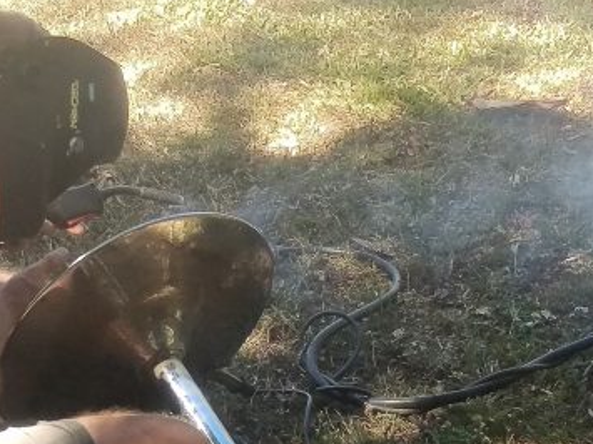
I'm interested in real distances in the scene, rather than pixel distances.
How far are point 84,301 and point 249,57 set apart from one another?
11.4 ft

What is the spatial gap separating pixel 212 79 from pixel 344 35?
77 centimetres

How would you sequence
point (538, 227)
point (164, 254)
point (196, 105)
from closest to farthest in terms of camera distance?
point (164, 254), point (538, 227), point (196, 105)

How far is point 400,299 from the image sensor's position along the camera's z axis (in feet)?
14.2

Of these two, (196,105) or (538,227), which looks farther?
(196,105)

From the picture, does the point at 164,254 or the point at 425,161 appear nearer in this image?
the point at 164,254

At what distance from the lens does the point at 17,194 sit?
300cm

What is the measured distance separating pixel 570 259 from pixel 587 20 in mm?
2487

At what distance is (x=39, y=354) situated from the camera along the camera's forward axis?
319cm

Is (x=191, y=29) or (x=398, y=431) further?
(x=191, y=29)

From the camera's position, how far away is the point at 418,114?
563cm

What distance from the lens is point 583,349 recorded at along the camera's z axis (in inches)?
147

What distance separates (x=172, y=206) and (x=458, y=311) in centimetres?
125

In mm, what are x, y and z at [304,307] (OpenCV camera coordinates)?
(24, 256, 4291)

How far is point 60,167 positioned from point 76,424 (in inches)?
21.9

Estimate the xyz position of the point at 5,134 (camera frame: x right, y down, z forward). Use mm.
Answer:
(-592, -179, 2927)

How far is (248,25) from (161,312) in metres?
3.79

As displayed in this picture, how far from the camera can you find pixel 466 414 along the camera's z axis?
3661 mm

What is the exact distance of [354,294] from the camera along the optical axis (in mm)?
4361

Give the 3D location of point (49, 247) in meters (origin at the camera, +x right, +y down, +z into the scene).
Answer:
(-0.80, 0.08, 4.66)

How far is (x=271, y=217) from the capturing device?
4882 millimetres

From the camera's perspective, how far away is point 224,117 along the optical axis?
5.81m

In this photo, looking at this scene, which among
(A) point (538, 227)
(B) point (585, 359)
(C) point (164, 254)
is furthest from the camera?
(A) point (538, 227)
